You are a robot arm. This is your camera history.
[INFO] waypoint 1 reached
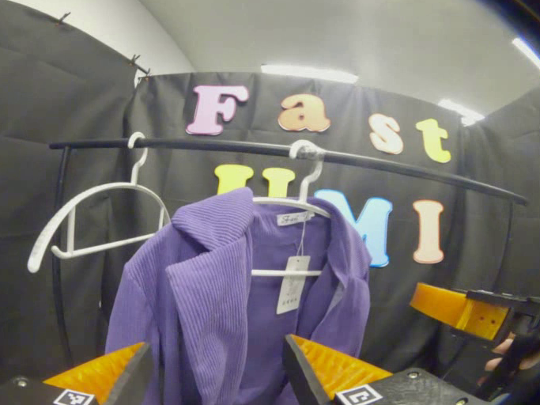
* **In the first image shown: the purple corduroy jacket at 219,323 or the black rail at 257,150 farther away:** the black rail
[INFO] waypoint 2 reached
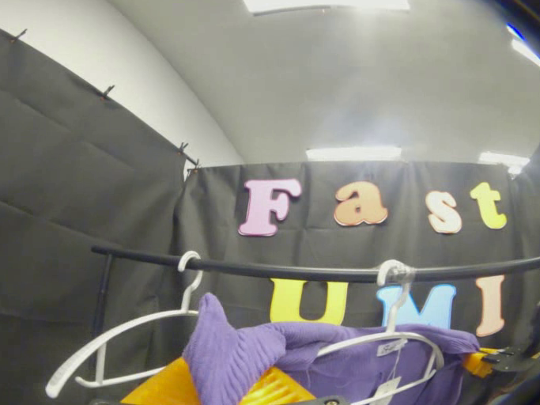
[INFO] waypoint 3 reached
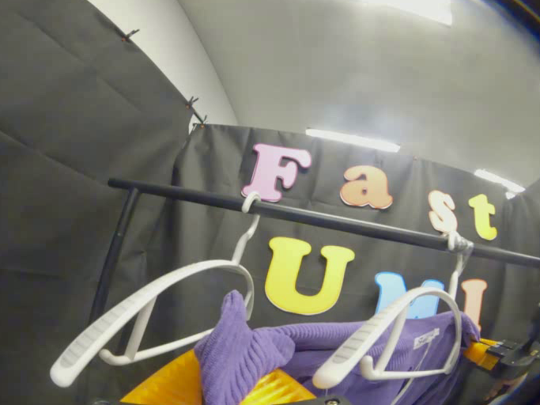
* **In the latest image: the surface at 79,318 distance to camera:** 57.2 centimeters
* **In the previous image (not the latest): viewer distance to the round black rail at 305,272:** 29.0 centimeters
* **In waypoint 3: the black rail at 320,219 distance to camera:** 28.2 centimeters
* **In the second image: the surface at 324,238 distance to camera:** 104.5 centimeters
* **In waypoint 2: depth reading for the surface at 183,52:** 162.8 centimeters
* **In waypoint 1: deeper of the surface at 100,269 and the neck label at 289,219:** the surface at 100,269
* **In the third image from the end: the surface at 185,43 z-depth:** 212.0 centimeters
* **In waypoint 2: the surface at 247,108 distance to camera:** 236.4 centimeters
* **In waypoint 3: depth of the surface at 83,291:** 60.6 centimeters
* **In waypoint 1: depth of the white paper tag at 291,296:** 34.2 centimeters
